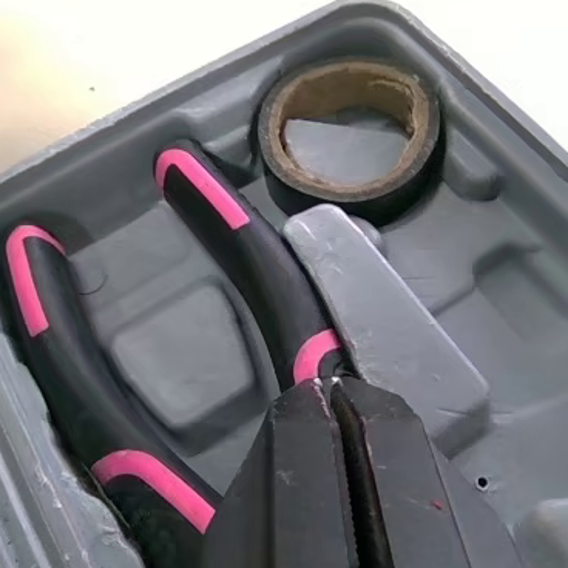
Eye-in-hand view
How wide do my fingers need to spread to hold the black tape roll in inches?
1.6 in.

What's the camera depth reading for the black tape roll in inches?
5.6 in.

